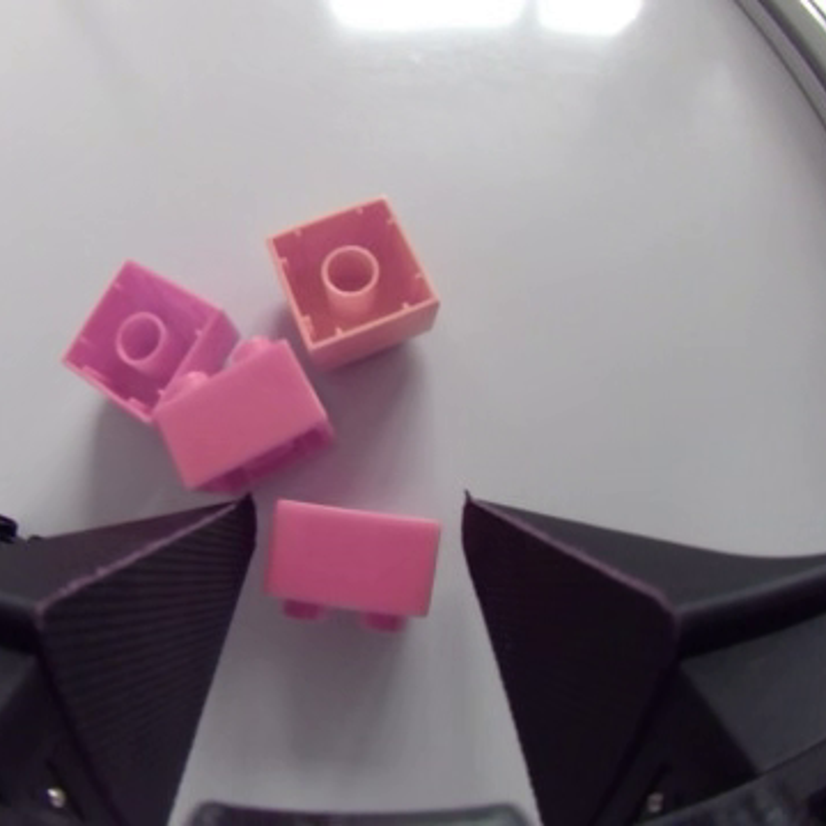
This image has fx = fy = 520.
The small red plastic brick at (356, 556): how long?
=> 3.2 centimetres.
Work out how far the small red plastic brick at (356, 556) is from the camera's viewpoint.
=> 9.3 centimetres.
